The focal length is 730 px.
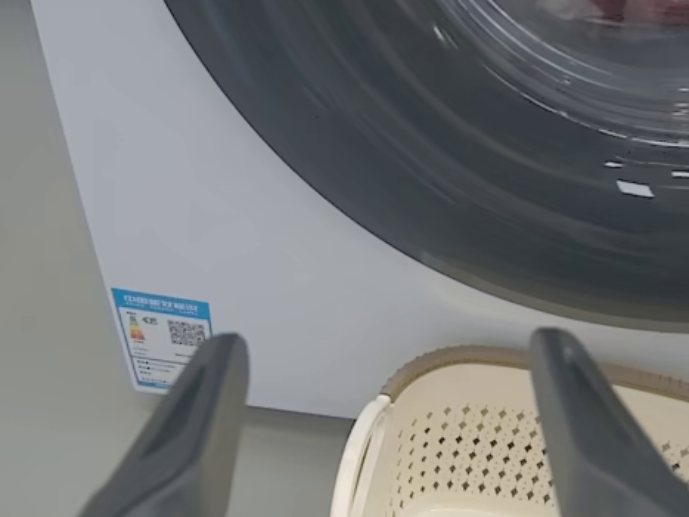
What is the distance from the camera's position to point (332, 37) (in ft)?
0.943

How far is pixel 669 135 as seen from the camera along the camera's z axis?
1.034ft

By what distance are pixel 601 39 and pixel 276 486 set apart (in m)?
0.347

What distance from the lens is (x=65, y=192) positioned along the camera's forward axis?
705 mm

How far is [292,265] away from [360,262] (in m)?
0.039

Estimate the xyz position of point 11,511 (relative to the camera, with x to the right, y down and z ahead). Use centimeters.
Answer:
(-21.2, 16.3, 47.4)

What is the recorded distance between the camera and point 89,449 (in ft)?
1.671

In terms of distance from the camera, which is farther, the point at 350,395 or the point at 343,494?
the point at 350,395

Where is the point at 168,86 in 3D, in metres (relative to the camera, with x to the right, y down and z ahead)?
(-0.081, -0.079, 0.337)

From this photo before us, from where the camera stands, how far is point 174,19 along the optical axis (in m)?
0.292

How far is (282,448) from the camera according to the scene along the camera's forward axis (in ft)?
1.695

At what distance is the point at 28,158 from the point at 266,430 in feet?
1.338

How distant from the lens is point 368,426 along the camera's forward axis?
0.371 m

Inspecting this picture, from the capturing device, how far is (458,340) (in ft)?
1.437

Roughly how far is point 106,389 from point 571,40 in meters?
0.406

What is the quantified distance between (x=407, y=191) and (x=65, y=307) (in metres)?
0.384

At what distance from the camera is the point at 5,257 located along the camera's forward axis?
0.640 metres

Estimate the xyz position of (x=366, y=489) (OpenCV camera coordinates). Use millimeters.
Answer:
(12, 120, 375)

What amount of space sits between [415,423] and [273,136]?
0.206 meters
